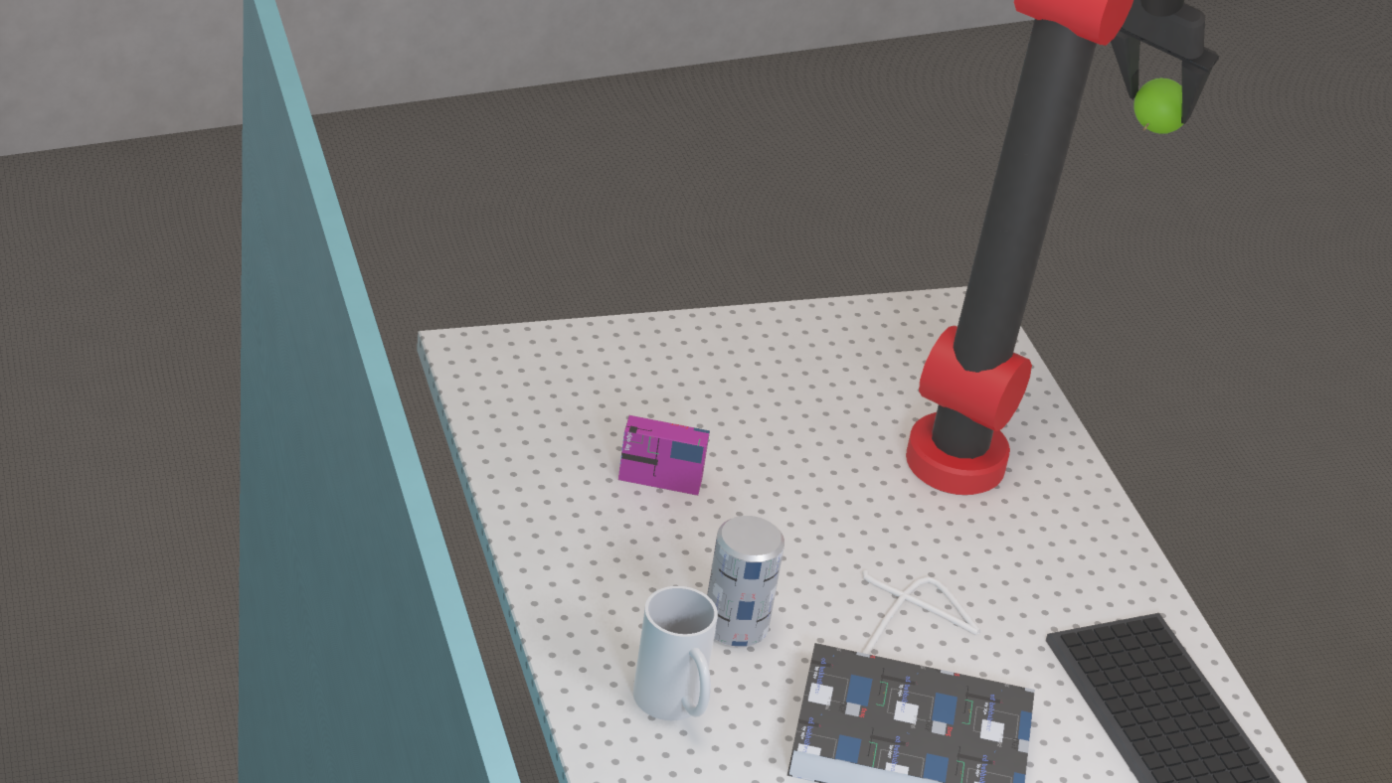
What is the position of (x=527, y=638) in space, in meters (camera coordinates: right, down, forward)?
(-0.164, 0.241, 2.454)

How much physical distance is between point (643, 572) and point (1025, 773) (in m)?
0.450

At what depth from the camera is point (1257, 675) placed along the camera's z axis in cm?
389.5

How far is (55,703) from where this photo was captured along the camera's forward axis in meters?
3.556

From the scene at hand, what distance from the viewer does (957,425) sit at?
2673 mm

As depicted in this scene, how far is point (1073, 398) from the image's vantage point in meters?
4.397

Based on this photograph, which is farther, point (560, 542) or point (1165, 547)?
point (1165, 547)

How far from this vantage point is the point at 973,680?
2.430 m

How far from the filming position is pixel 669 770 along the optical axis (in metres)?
2.339

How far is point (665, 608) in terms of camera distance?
2.385 metres

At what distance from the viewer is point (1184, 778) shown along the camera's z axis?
2.387m

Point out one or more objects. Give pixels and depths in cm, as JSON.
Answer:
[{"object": "book", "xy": [907, 723], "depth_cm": 237.3}]

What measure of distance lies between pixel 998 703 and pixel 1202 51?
30.73 inches

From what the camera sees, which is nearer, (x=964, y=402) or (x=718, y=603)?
(x=718, y=603)

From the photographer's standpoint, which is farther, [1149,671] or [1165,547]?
[1165,547]

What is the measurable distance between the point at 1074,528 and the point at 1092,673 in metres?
0.239

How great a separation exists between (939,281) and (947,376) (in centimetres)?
200.9

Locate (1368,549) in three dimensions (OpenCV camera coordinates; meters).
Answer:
(1.114, 0.263, 4.166)
